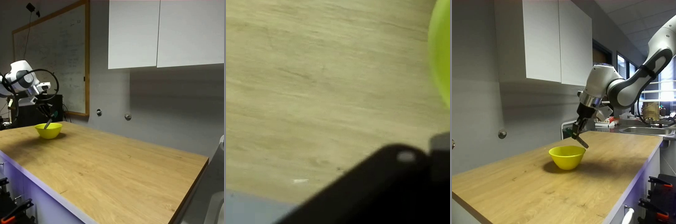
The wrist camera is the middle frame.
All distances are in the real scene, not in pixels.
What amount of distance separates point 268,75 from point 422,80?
11.8cm

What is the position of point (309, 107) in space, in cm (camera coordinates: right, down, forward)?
(-2.1, -0.4, 40.5)

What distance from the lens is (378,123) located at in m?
0.399

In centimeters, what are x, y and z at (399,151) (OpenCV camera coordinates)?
(1.5, 1.0, 12.1)

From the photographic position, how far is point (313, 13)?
0.323 metres

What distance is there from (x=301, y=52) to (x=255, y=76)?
5.2 cm

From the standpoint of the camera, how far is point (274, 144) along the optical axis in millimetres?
461

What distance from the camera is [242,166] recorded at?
506mm

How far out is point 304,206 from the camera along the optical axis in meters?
0.105

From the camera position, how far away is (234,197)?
22.25 inches

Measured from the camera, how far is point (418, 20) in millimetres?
305

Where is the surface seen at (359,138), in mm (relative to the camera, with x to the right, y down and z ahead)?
(19, 22, 423)

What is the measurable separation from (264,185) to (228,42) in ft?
0.665

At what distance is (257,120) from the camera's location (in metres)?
0.436

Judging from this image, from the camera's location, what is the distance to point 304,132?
17.10 inches
